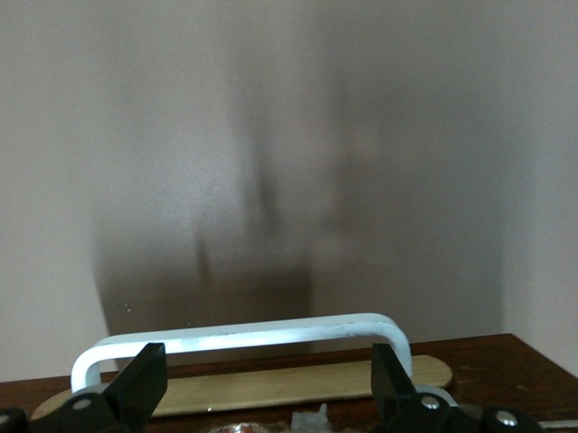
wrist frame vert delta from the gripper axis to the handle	0.4 in up.
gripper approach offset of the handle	0.3 in.
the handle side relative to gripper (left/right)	Right.
